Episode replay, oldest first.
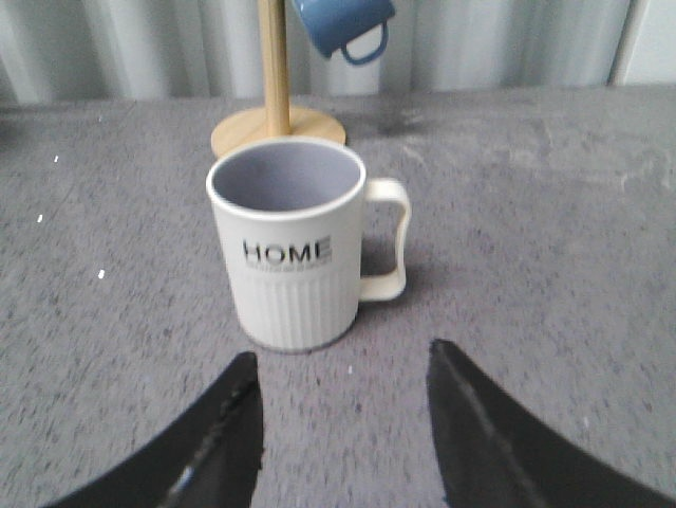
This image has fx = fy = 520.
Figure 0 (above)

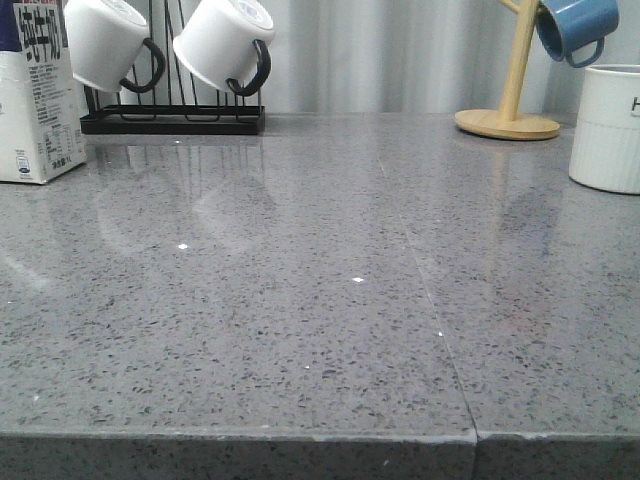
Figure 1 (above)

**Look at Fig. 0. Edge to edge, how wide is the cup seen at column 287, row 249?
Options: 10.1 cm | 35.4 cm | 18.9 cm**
10.1 cm

